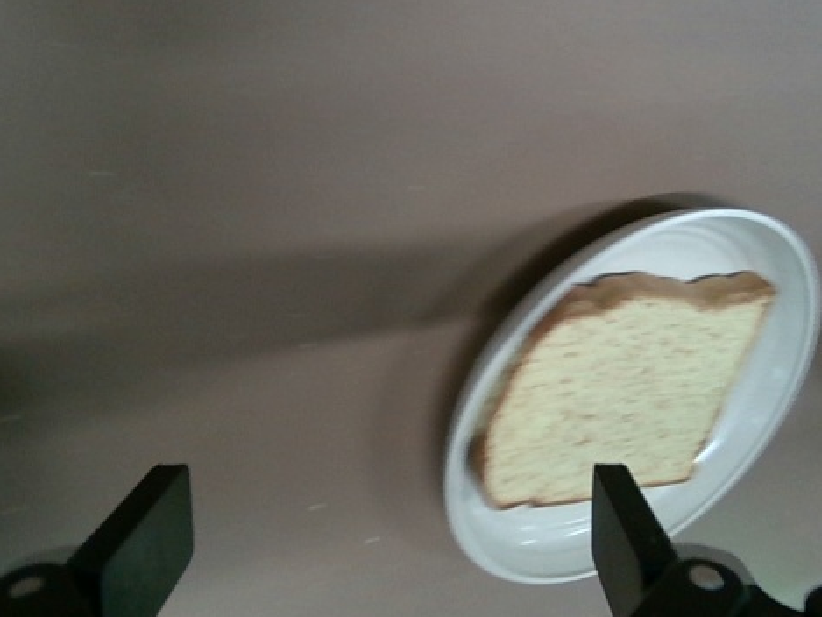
As far as I can tell, the bread at pixel (x=624, y=391) is 29.7 cm from the camera.
Relative to my fingers, the bread at pixel (x=624, y=391) is on my right.
